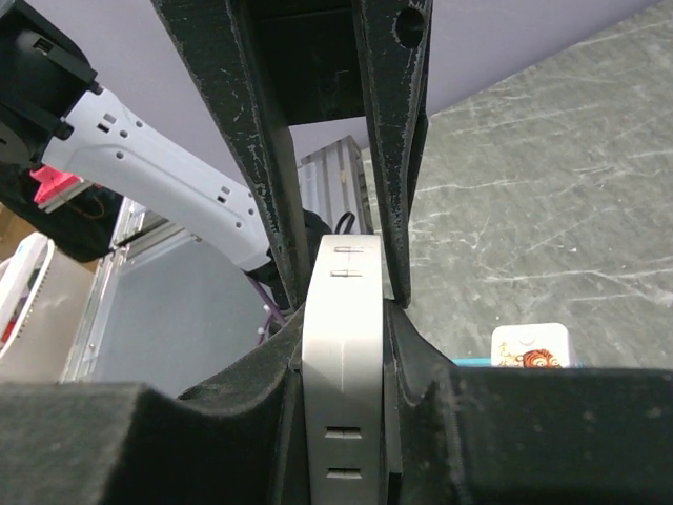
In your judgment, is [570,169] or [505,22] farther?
[505,22]

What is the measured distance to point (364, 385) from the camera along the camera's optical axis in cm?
9.2

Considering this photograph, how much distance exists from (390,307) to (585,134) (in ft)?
1.617

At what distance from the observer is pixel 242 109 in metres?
0.124

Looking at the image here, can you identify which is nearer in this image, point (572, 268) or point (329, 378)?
point (329, 378)

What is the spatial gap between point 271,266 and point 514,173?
0.311m

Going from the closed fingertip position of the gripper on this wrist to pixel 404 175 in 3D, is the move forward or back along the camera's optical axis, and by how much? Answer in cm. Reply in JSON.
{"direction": "back", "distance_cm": 1.9}

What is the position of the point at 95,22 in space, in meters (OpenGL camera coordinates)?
(-0.294, 0.281, -0.578)

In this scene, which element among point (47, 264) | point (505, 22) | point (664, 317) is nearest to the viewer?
point (664, 317)

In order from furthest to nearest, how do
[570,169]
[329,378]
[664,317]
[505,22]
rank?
1. [505,22]
2. [570,169]
3. [664,317]
4. [329,378]

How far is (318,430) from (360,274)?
3.6 centimetres

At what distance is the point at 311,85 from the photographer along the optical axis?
0.474 ft

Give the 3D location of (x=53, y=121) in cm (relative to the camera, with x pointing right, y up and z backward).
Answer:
(-20.4, 9.5, -34.4)

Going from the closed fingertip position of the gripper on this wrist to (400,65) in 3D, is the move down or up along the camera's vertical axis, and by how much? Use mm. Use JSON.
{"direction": "up", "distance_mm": 67}

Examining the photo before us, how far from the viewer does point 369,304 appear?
0.098m

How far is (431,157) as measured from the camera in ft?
2.049

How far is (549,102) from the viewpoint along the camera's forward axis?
22.21 inches

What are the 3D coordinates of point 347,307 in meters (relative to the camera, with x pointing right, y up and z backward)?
(0.003, -0.012, -0.098)

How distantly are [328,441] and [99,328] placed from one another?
33.50 inches

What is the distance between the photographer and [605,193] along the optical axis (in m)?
0.456

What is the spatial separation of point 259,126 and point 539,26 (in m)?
0.625

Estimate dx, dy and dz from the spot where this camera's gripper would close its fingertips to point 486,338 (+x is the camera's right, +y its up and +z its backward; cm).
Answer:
(14.2, -6.7, -29.3)

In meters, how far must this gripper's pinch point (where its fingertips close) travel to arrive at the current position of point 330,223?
0.508

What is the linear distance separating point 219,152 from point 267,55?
0.618m

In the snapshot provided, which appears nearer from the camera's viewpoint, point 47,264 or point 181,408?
point 181,408

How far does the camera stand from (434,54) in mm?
624

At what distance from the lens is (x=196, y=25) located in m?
0.115
